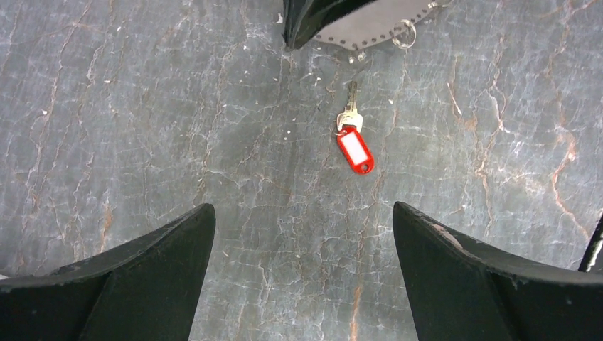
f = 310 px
the red tag depth from viewpoint: 29 cm
length (the red tag): 5 cm
the red tag physical width: 2 cm
